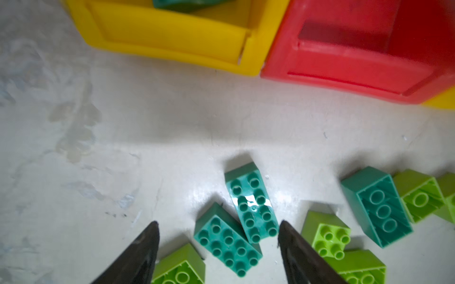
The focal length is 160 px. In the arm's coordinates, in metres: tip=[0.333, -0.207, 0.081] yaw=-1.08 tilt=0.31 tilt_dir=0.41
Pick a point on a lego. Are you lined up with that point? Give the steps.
Lego: pixel (245, 185)
Spot straight below the gripper: (215, 180)
Gap right in the image ≈ 0.026 m
Gap up in the image ≈ 0.004 m
Image right, in the arm's axes = (cos(yaw), sin(yaw)) = (cos(-1.08), sin(-1.08)) = (0.471, -0.882)
Image up, in the arm's axes = (-sin(yaw), cos(yaw)) = (0.882, 0.471)
Move = gap right · image right + gap up · image up = 0.026 · (0.471, -0.882) + 0.004 · (0.882, 0.471) = (0.016, -0.021) m
New position = tip + move = (0.333, -0.207) + (0.016, -0.021) = (0.349, -0.228) m
Length of the move = √(0.016² + (-0.021)²) = 0.026 m
Lined up (within 0.02 m)? 0.026 ≥ 0.02, so no
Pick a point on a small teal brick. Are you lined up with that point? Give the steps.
Small teal brick: pixel (218, 232)
Spot straight below the gripper: (215, 180)
Gap right in the image ≈ 0.002 m
Gap up in the image ≈ -0.036 m
Image right, in the arm's axes = (cos(yaw), sin(yaw)) = (cos(-1.08), sin(-1.08)) = (0.471, -0.882)
Image up, in the arm's axes = (-sin(yaw), cos(yaw)) = (0.882, 0.471)
Move = gap right · image right + gap up · image up = 0.002 · (0.471, -0.882) + (-0.036) · (0.882, 0.471) = (-0.031, -0.019) m
New position = tip + move = (0.333, -0.207) + (-0.031, -0.019) = (0.302, -0.226) m
Length of the move = √((-0.031)² + (-0.019)²) = 0.036 m
Lined up (within 0.02 m)? 0.036 ≥ 0.02, so no
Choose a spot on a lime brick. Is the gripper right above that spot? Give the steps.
Lime brick: pixel (180, 268)
Spot straight below the gripper: (215, 180)
Gap right in the image ≈ -0.034 m
Gap up in the image ≈ -0.076 m
Image right, in the arm's axes = (cos(yaw), sin(yaw)) = (cos(-1.08), sin(-1.08)) = (0.471, -0.882)
Image up, in the arm's axes = (-sin(yaw), cos(yaw)) = (0.882, 0.471)
Move = gap right · image right + gap up · image up = -0.034 · (0.471, -0.882) + (-0.076) · (0.882, 0.471) = (-0.083, -0.006) m
New position = tip + move = (0.333, -0.207) + (-0.083, -0.006) = (0.250, -0.213) m
Length of the move = √((-0.083)² + (-0.006)²) = 0.083 m
Lined up (within 0.02 m)? 0.083 ≥ 0.02, so no
